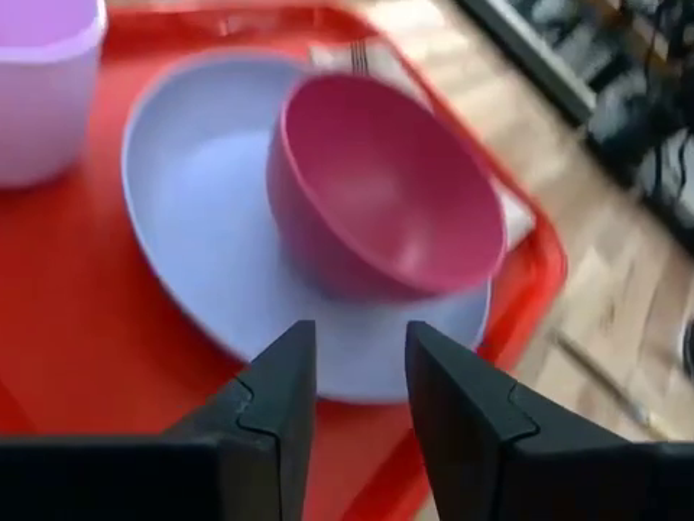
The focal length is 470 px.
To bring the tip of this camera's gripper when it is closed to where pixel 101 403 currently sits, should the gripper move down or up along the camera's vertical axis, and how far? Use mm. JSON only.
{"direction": "down", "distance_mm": 48}

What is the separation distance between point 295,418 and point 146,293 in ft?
0.68

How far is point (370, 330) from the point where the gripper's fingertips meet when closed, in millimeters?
195

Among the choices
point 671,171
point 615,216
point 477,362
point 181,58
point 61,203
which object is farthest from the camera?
point 671,171

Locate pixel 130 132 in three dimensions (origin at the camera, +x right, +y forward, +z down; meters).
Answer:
(-0.119, 0.251, -0.070)

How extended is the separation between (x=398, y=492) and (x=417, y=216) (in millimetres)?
175

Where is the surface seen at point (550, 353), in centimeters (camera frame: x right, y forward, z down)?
(17.1, 40.1, 7.9)

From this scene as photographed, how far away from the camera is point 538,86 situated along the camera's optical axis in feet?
2.36

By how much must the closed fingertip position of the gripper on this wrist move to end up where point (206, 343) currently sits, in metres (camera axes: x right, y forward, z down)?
(-0.082, 0.144, 0.026)

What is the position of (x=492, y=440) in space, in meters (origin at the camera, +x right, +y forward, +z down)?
(0.019, 0.063, 0.024)

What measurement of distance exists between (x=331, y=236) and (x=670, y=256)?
2.001 ft

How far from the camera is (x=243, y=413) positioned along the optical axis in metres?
0.06

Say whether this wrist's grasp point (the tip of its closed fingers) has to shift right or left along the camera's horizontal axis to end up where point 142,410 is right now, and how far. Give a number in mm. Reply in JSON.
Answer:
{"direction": "left", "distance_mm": 105}

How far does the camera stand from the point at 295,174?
218mm

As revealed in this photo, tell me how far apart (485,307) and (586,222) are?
319mm

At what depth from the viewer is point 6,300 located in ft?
0.71

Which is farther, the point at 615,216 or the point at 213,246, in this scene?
the point at 615,216

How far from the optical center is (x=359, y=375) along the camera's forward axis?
0.28 meters

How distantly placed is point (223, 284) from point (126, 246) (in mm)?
59

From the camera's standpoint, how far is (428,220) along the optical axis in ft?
1.06

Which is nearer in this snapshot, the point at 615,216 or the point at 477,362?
the point at 477,362

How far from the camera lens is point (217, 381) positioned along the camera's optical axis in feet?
0.81

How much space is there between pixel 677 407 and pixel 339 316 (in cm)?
37.6

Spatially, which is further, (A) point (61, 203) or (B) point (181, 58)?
(B) point (181, 58)

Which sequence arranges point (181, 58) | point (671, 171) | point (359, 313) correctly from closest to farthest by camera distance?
point (359, 313)
point (181, 58)
point (671, 171)

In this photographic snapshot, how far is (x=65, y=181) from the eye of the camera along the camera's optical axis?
0.856ft

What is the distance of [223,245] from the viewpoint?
280 millimetres
